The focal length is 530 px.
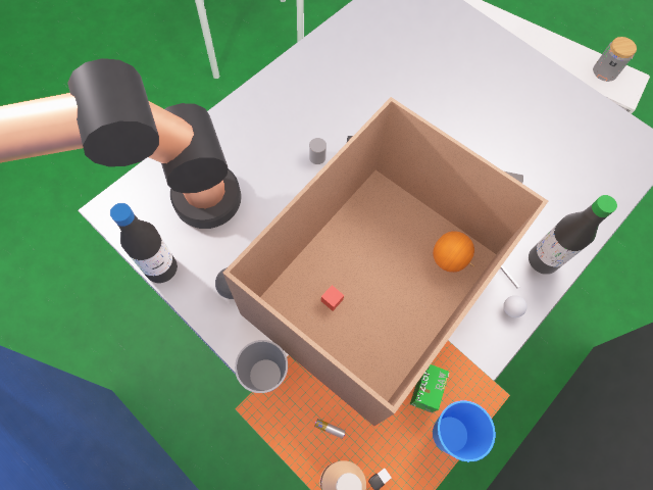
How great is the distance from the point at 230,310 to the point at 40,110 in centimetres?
43.6

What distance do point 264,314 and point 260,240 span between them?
10.9 centimetres

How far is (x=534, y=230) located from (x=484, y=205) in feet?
0.595

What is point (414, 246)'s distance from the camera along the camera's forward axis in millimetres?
1007

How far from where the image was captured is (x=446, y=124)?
1.123m

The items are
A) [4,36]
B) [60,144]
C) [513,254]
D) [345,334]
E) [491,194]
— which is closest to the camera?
[60,144]

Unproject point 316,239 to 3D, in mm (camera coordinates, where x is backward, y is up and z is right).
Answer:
(-1006, 10, -18)

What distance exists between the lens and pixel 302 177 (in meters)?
1.061

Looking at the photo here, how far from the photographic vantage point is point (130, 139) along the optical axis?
0.716m

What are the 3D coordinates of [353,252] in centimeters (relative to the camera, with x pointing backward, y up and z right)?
(-99.8, -1.5, 5.1)

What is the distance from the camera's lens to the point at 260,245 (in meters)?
0.785

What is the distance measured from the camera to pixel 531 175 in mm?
1082

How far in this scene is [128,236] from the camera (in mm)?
806

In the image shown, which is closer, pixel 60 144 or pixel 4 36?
pixel 60 144

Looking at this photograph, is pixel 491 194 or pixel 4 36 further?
pixel 4 36

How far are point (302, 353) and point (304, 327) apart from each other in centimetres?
13.0

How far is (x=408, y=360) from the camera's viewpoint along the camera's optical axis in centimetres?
92.2

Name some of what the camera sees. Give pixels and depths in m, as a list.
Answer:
- cylinder (317, 150): 1.033 m
- battery (330, 429): 0.864 m
- plug (379, 479): 0.840 m
- ball (514, 306): 0.932 m
